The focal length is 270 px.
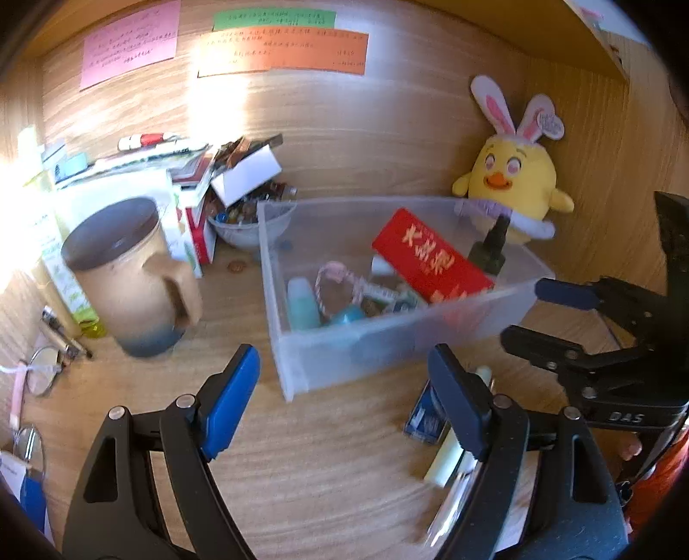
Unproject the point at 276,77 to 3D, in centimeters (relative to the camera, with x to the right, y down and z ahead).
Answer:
(-8.3, -24.3, 24.4)

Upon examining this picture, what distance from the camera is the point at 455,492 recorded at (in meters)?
0.12

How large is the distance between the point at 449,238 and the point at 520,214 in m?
0.11

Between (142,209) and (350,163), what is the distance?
282mm

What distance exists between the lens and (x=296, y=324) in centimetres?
21.3

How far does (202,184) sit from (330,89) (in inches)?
7.76

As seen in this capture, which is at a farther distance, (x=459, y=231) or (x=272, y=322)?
(x=459, y=231)

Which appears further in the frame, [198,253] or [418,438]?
[198,253]

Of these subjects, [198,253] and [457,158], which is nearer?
[198,253]

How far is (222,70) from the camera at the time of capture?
212 millimetres

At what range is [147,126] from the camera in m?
0.22

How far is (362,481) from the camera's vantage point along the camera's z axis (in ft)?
0.44

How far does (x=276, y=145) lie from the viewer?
0.30m

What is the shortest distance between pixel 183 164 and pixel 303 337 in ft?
0.56

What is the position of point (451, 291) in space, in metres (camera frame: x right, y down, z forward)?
(0.095, 0.011, 0.223)

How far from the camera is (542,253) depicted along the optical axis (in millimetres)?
379

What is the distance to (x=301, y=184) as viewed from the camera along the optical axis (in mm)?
349

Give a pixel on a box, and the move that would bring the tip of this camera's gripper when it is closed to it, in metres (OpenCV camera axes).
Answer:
[301, 353], offset (-0.023, 0.005, 0.007)
